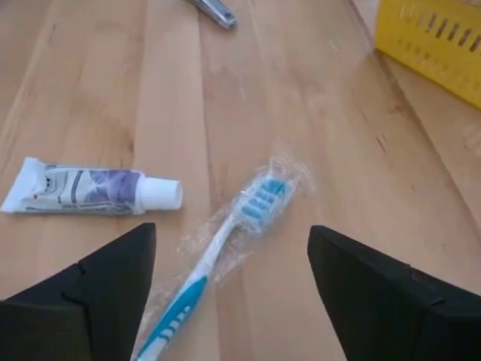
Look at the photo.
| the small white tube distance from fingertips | 9.6 cm |
